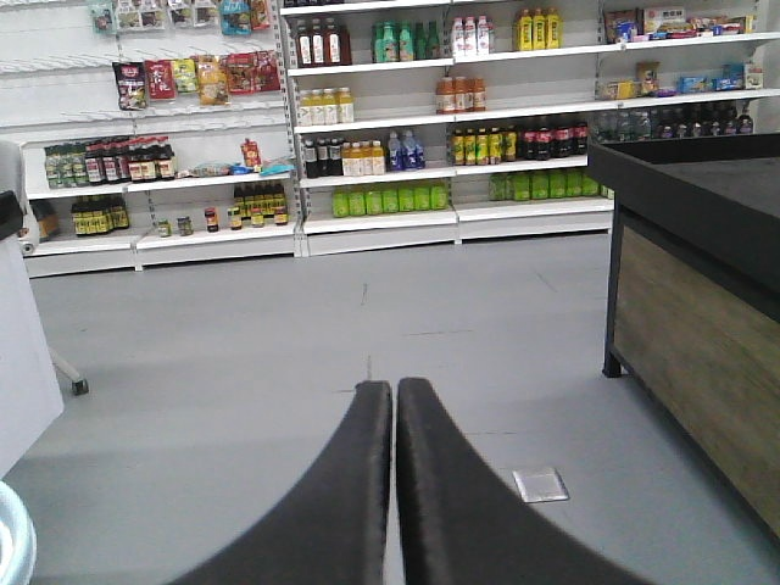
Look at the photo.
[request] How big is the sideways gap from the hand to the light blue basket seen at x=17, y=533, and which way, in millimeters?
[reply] 193 mm left or so.
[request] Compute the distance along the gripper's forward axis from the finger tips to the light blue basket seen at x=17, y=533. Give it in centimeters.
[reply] I'd say 14.9 cm.
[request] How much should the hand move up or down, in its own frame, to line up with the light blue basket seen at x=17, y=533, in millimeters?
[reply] Shift 171 mm down.
